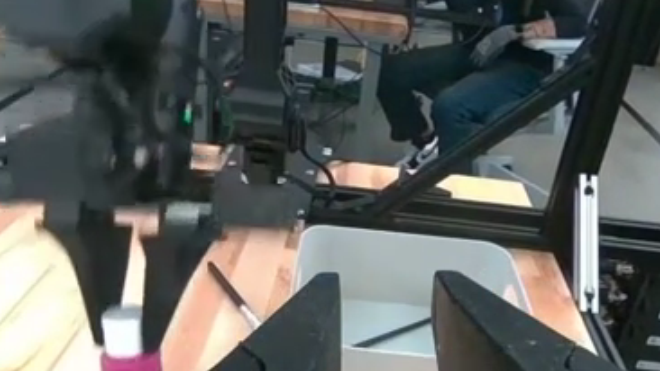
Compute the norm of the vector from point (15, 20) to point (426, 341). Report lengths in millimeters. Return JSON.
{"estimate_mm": 429}

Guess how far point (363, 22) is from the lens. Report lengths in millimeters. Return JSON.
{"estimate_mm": 1879}

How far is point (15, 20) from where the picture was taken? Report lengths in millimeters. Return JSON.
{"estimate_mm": 247}

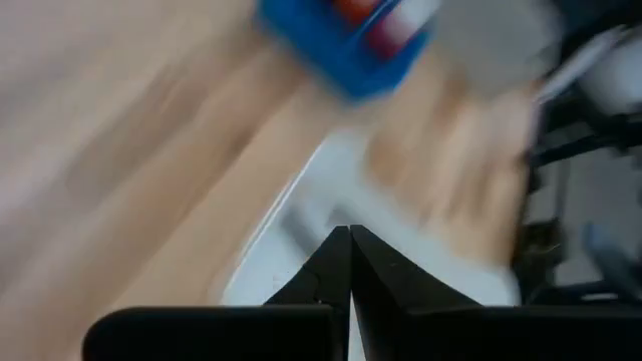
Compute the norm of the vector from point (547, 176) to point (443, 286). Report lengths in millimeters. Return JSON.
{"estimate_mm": 533}

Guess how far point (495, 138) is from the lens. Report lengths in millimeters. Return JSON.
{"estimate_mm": 456}

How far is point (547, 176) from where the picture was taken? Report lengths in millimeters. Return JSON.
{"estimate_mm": 492}

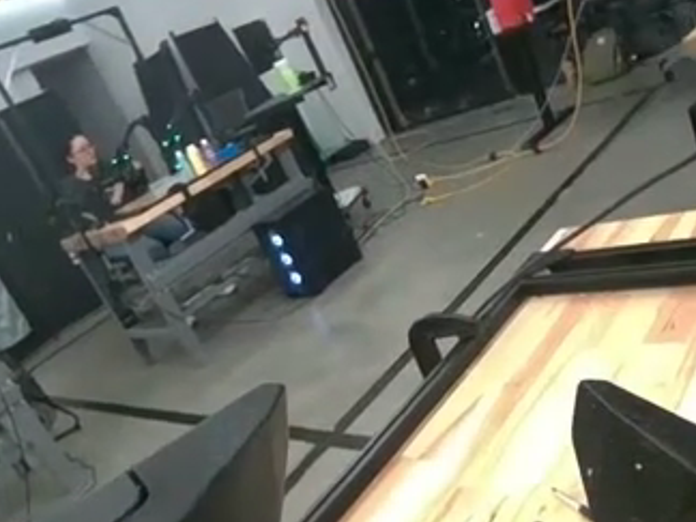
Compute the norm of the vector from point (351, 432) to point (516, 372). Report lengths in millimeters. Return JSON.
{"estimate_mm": 1832}

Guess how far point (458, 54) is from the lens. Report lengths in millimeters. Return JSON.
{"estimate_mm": 5467}

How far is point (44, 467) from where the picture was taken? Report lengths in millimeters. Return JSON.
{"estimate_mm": 3139}

